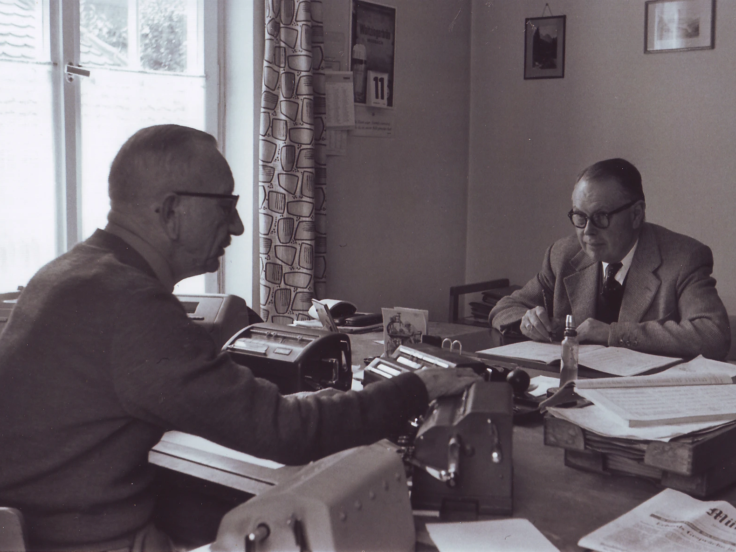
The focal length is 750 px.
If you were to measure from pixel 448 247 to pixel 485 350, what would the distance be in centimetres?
242

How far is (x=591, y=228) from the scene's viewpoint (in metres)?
2.44

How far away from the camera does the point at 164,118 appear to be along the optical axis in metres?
3.34

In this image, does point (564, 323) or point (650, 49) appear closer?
point (564, 323)

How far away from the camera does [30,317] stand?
3.90 feet

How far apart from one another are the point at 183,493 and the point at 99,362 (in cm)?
31

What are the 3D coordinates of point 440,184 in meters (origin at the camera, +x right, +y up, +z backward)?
(0.43, 0.54, -4.43)

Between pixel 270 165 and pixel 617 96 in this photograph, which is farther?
pixel 617 96

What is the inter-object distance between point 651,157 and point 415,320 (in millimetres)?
2403

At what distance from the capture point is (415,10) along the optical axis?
414 centimetres

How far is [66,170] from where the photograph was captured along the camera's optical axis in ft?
9.88

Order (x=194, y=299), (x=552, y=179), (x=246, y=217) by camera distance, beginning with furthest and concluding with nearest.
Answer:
(x=552, y=179), (x=246, y=217), (x=194, y=299)

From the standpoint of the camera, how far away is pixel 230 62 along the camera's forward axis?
11.5 feet

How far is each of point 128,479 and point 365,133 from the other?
2931 mm

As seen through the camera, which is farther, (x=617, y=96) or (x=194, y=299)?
(x=617, y=96)

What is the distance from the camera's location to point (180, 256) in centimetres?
136

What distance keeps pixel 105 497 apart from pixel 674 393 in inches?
39.7

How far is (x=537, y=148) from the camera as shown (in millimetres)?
4273

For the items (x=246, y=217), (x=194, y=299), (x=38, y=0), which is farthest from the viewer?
(x=246, y=217)

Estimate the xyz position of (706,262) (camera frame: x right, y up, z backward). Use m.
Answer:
(1.11, 0.04, -2.42)

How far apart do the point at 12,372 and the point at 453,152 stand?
11.8 feet

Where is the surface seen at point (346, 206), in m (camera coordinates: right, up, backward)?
(-0.11, 0.36, -3.88)

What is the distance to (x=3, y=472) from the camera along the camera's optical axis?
3.85 feet
